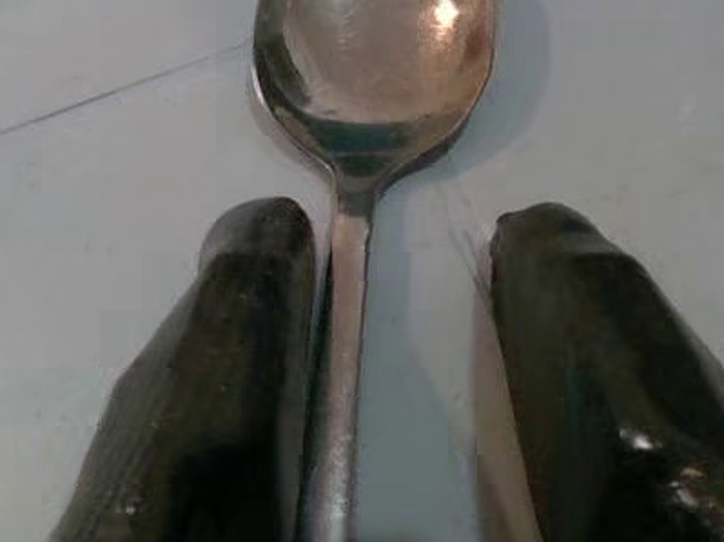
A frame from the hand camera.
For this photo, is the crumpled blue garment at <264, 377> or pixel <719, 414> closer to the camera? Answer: I'd need a view that shows the crumpled blue garment, and this one doesn't.
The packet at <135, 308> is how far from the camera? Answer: This photo doesn't show any packet.
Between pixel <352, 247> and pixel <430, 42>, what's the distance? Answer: Around 0.039 m.
